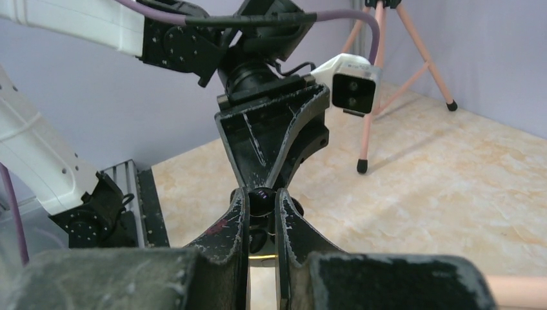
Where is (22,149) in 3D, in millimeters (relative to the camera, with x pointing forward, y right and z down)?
(320, -292, -9)

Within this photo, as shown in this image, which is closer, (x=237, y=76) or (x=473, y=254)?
(x=237, y=76)

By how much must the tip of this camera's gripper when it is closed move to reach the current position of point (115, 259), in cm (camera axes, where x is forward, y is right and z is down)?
(-11.6, -1.5, -0.8)

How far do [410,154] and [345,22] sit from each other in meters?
0.46

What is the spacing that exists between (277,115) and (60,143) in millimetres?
309

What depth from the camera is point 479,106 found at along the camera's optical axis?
0.62 meters

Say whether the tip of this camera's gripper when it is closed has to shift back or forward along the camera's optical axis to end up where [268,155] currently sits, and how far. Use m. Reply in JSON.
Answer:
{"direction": "forward", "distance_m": 0.065}

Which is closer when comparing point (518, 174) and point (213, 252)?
point (213, 252)

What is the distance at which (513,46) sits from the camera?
522 mm

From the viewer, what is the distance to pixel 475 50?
58.4 centimetres

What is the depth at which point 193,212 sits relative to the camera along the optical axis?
53.3 cm

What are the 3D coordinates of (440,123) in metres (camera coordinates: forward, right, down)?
(0.629, 0.378, -0.077)

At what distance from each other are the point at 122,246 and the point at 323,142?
37.0 cm

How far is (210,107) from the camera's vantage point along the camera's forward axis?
754 mm

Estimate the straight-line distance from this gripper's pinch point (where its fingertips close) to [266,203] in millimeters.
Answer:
45

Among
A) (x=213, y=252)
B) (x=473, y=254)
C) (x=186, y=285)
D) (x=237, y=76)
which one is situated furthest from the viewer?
(x=473, y=254)

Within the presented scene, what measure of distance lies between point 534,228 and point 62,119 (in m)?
0.88

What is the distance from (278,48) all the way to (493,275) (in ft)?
1.26

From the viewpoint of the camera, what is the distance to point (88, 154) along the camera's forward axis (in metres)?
0.67

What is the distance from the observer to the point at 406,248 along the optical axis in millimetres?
401

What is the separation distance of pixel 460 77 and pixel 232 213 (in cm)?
72.1

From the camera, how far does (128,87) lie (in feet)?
2.09

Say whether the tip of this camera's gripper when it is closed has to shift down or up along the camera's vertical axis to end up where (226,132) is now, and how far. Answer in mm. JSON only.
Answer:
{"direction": "up", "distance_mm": 40}

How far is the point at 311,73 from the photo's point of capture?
0.25 m

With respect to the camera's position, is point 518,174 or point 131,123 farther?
point 131,123

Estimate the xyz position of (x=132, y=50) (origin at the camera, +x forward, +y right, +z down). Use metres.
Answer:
(0.262, -0.134, -0.100)

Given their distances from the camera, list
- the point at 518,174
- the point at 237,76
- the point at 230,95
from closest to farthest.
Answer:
1. the point at 230,95
2. the point at 237,76
3. the point at 518,174
